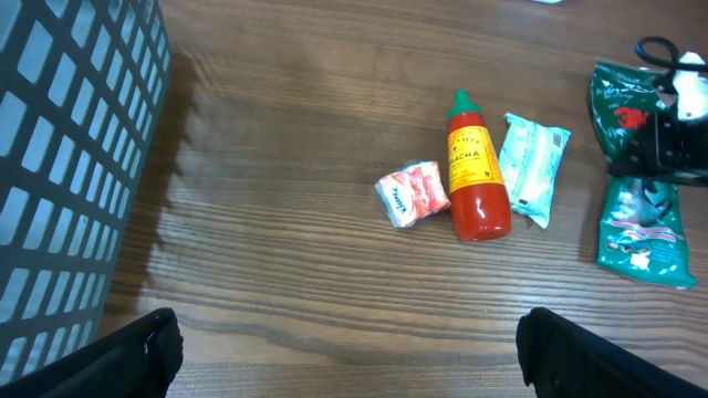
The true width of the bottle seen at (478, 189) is 5 centimetres.
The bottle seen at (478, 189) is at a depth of 36 centimetres.
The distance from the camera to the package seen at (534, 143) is 42 centimetres.
